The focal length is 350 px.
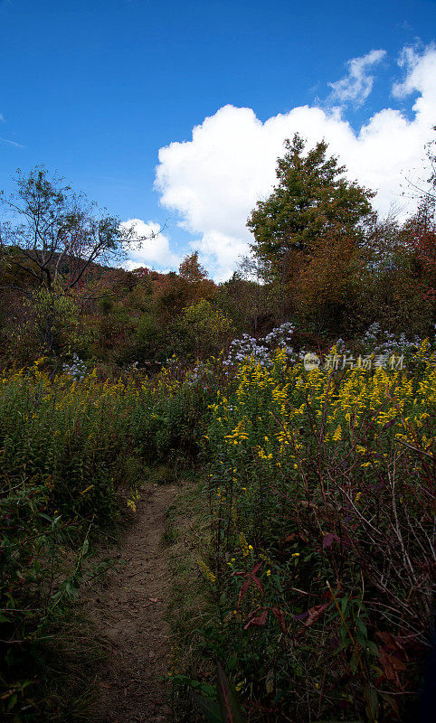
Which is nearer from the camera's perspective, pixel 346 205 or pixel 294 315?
pixel 294 315

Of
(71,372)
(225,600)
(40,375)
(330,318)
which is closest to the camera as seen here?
(225,600)

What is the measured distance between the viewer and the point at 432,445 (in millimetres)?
1633

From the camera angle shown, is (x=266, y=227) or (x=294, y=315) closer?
(x=294, y=315)

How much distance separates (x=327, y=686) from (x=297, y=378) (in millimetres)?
3918

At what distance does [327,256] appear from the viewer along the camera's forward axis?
1348 cm

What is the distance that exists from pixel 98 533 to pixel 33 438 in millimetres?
1097

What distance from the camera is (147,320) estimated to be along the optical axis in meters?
13.5

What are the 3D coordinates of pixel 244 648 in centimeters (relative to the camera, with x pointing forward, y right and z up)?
(168, 13, -138)

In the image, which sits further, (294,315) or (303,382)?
(294,315)

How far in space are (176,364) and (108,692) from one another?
25.7 ft

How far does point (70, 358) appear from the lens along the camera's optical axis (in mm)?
11344

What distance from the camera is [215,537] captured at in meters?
2.86

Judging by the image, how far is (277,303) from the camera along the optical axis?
14984mm

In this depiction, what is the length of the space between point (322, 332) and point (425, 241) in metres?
4.47

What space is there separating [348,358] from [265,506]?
6.55m

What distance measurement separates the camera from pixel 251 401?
14.3 feet

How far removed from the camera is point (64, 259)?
46.7 ft

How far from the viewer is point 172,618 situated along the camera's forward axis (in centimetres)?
252

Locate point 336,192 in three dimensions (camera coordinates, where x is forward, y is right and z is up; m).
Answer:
(22.02, 7.49, 10.62)

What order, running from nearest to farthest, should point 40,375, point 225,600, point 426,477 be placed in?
point 426,477
point 225,600
point 40,375

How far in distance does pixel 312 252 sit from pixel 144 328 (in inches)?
343

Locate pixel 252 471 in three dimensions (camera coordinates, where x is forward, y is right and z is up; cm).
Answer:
(304, 30, -95)
